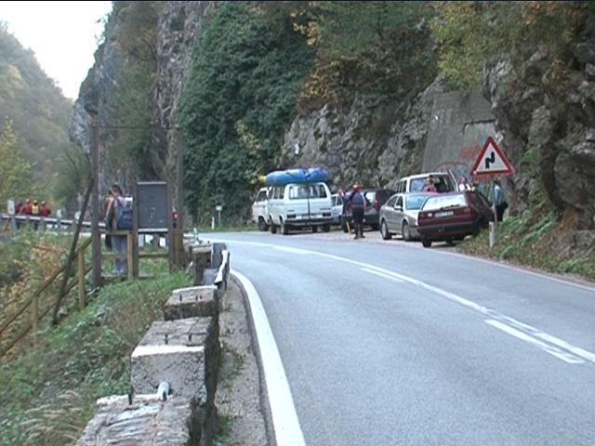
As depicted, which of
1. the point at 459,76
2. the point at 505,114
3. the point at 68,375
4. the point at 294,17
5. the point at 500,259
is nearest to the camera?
the point at 68,375

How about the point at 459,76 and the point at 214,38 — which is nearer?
the point at 459,76

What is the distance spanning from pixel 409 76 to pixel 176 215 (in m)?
27.9

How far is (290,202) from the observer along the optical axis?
38906 millimetres

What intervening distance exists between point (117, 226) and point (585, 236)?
10.1 meters

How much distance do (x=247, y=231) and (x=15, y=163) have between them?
12981mm

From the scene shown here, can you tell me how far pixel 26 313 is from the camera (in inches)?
815

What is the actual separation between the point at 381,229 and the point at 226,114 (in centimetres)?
2406

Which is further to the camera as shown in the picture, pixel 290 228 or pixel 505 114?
pixel 290 228

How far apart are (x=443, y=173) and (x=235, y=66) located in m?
22.0

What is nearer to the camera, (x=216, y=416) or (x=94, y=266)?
(x=216, y=416)

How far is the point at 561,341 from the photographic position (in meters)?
10.6

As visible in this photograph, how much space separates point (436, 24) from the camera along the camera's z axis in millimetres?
30125

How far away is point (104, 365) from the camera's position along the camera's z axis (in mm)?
11367

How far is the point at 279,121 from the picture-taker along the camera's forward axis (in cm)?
5209

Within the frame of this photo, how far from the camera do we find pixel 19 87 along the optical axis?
4562 centimetres

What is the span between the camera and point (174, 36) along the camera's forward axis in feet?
213

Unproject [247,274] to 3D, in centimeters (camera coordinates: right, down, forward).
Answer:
(-106, 110, 1955)

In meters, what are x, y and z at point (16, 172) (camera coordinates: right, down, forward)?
(-14.59, -2.63, 47.41)

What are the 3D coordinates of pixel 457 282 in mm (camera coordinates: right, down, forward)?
(2990, 1101, 17031)

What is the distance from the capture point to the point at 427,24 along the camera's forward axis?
41875 mm

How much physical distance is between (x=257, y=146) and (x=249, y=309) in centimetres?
3959

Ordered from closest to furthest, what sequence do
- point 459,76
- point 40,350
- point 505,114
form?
point 40,350, point 505,114, point 459,76
